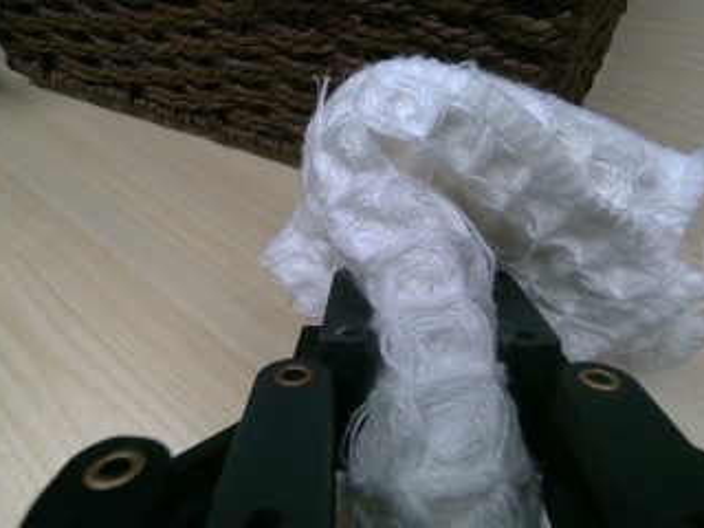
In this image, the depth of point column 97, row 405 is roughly 14 centimetres.
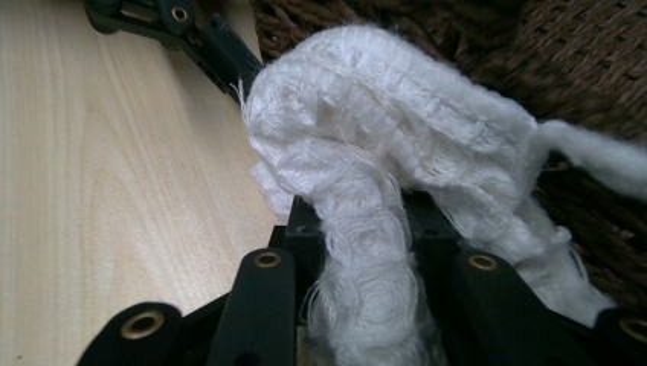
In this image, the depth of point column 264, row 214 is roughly 13 centimetres.
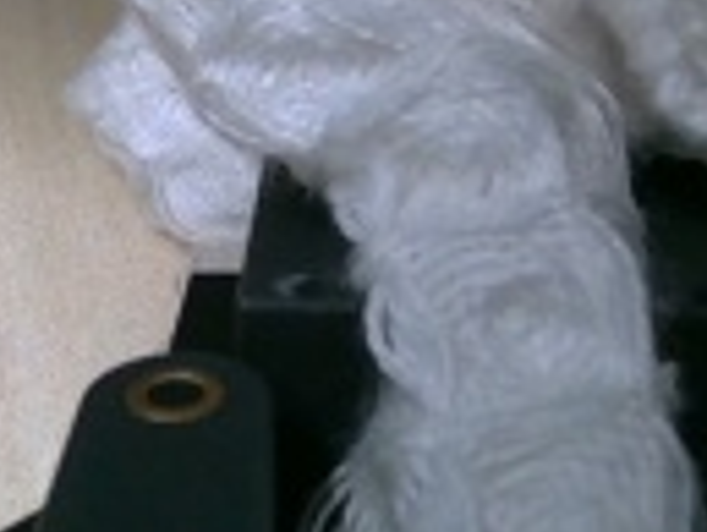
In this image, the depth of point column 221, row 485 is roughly 6 centimetres.
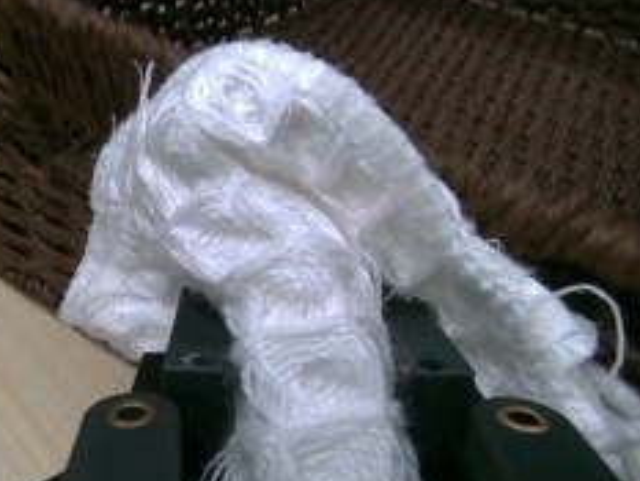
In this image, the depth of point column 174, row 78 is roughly 9 centimetres.
